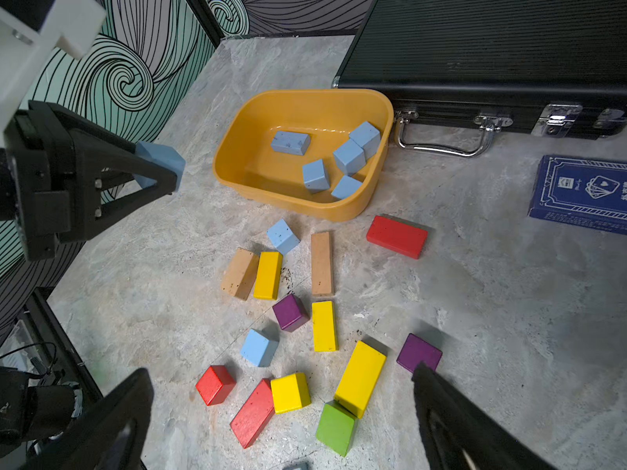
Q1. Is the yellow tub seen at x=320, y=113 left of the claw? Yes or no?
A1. No

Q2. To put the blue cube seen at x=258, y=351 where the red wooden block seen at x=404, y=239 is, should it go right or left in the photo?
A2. Right

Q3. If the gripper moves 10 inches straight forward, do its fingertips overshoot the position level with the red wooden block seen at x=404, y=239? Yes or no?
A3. Yes

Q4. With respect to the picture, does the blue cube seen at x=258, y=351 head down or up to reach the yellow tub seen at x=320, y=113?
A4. Up

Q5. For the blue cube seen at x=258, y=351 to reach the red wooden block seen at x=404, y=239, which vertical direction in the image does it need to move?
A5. Up

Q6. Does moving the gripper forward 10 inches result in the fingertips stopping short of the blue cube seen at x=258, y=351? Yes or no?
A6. No

